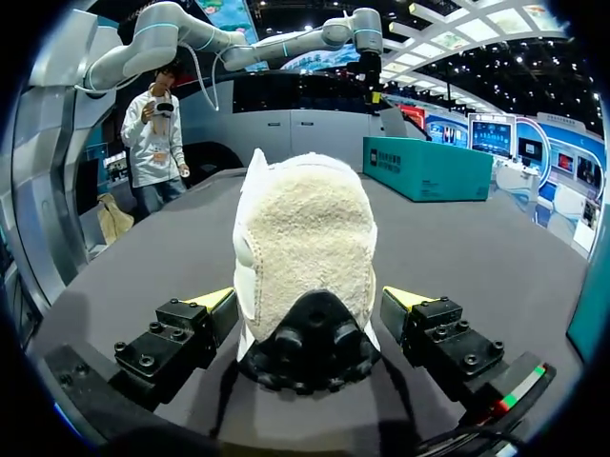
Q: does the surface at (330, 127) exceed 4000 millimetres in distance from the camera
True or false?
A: false
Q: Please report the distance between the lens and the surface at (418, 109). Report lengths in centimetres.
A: 470.2 centimetres from the camera.
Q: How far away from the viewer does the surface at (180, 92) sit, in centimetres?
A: Looks like 203.5 centimetres.
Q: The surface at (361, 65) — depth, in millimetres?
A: Approximately 515 millimetres.
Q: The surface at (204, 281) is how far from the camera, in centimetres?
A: The camera is 18.4 centimetres from the surface at (204, 281).
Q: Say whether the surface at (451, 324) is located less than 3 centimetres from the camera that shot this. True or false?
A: false
